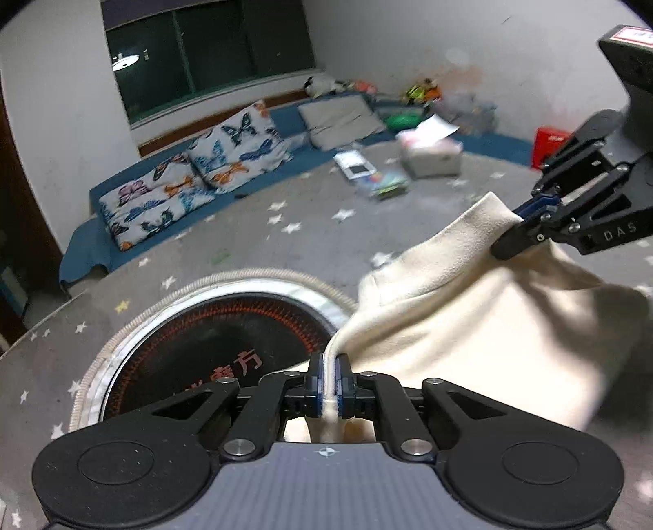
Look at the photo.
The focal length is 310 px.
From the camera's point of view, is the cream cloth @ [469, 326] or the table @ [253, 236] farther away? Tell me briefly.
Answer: The table is further away.
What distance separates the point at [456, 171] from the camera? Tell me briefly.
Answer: Its depth is about 44.9 cm.
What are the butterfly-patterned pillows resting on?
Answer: A blue padded bench
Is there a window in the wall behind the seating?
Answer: Yes, there is a dark window behind the seating.
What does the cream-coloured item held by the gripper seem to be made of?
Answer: Soft fabric
